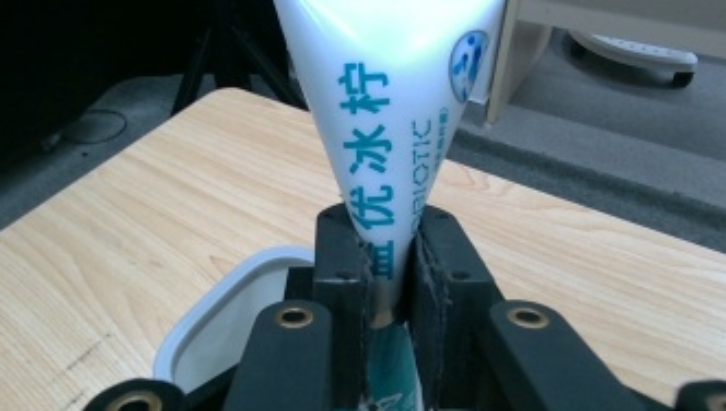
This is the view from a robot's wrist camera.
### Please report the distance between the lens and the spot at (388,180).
approx. 3.2 in

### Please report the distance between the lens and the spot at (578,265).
approx. 12.7 in

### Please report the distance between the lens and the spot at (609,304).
approx. 11.8 in

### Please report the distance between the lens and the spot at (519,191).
approx. 14.8 in

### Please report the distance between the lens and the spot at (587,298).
approx. 12.0 in

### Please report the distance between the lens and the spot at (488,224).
approx. 13.9 in

